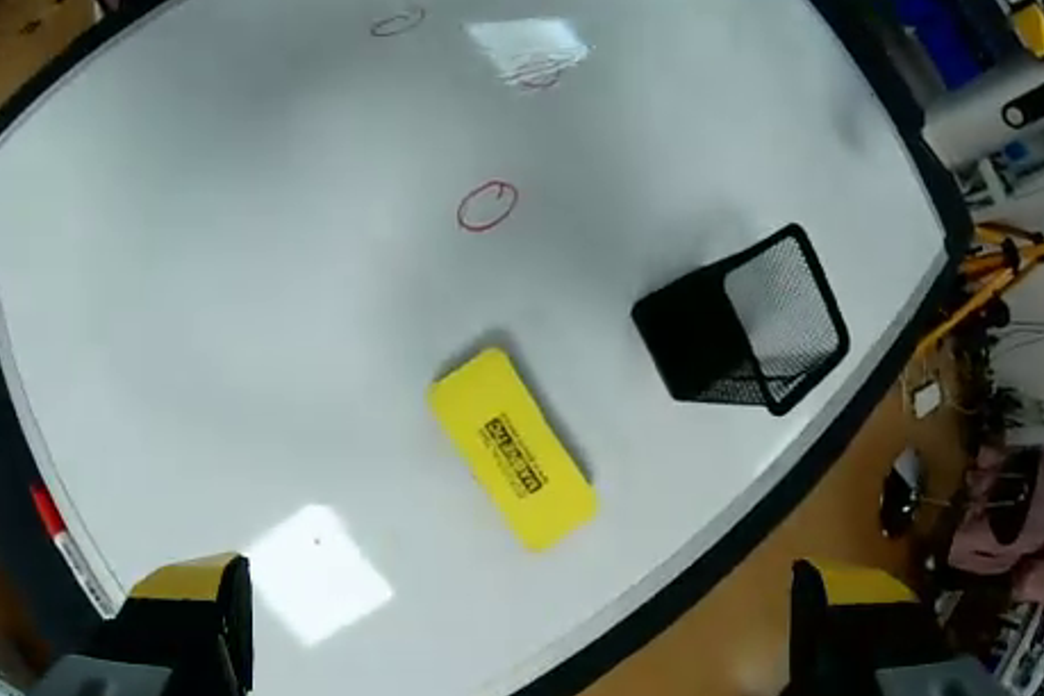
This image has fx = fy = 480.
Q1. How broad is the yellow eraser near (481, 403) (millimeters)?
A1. 47 millimeters

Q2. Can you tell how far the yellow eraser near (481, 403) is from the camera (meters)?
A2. 0.250 meters

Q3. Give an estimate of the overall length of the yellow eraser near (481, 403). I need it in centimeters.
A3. 10.8 centimeters

